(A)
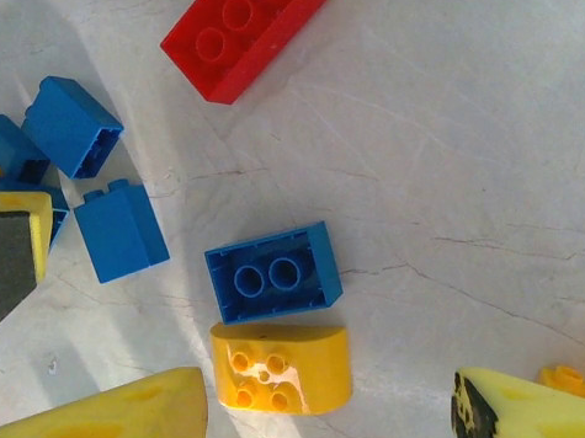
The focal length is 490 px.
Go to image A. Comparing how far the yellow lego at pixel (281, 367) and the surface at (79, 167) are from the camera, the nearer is the yellow lego at pixel (281, 367).
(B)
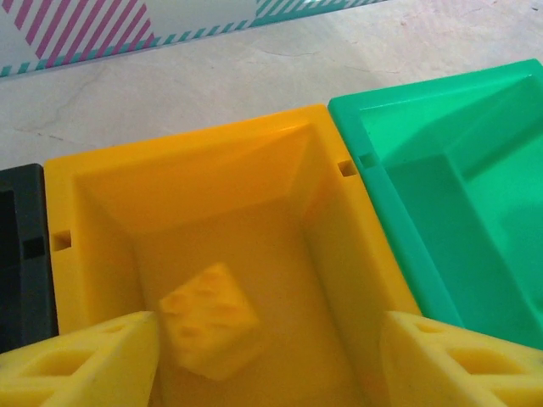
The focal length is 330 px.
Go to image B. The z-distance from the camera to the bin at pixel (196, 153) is 139 millimetres.
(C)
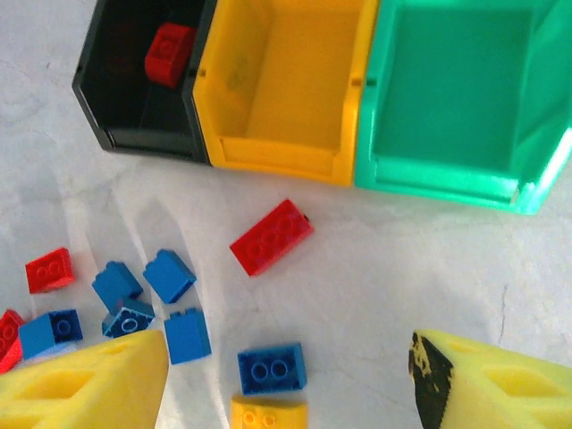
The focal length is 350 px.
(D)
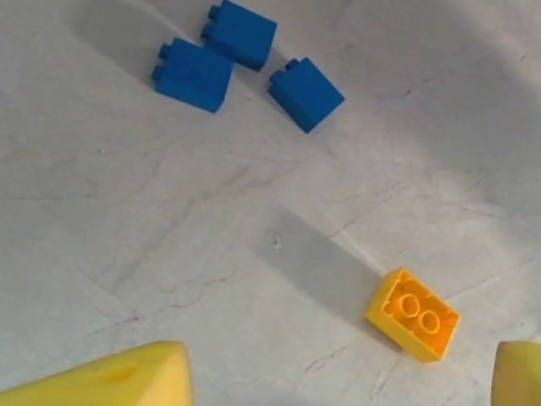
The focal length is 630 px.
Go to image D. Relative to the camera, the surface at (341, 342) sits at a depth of 368 millimetres.
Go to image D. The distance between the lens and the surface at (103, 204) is 342 millimetres.
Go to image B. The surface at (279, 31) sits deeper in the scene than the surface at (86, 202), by 140 millimetres.
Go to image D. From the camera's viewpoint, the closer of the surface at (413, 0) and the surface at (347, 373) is the surface at (347, 373).
